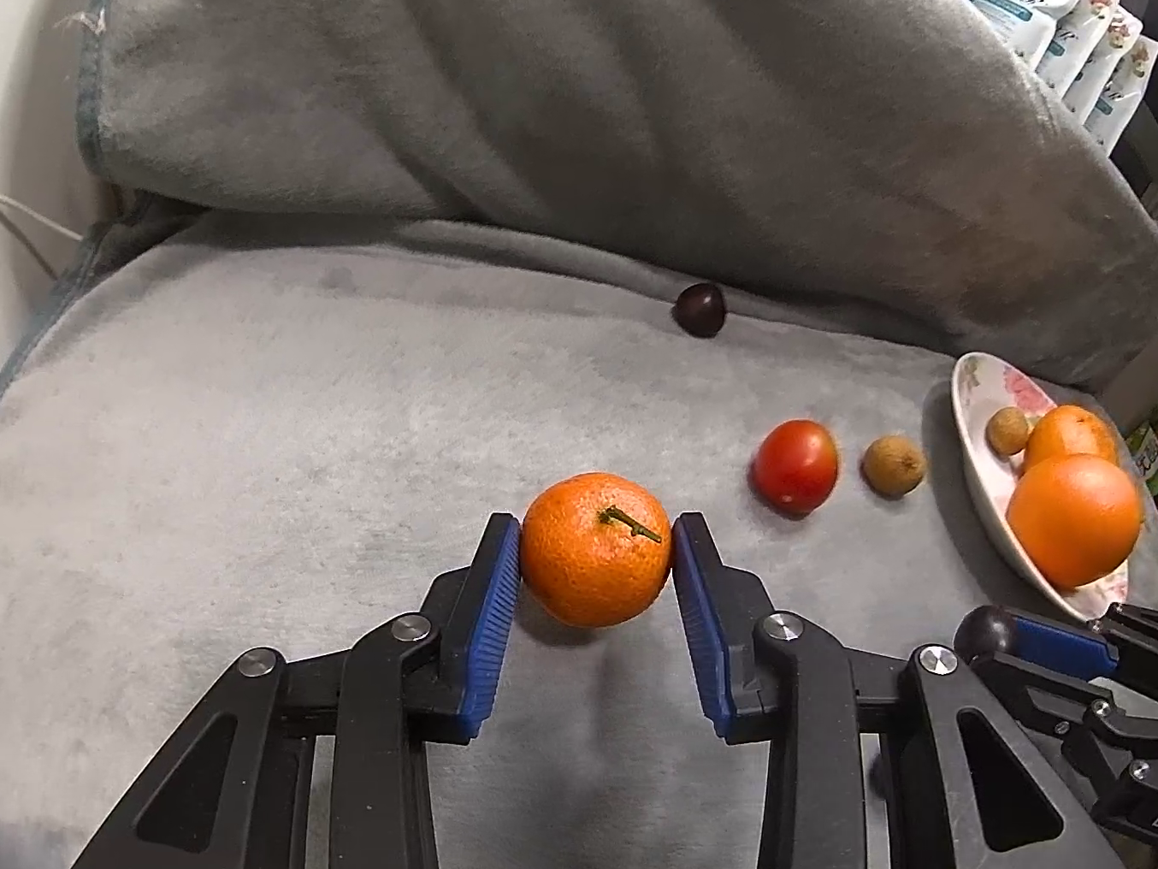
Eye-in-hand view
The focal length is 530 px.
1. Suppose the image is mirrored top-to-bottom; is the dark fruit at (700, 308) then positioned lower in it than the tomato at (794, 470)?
Yes
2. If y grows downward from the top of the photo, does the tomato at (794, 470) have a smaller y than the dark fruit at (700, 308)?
No
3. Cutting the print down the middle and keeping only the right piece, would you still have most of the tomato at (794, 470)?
Yes
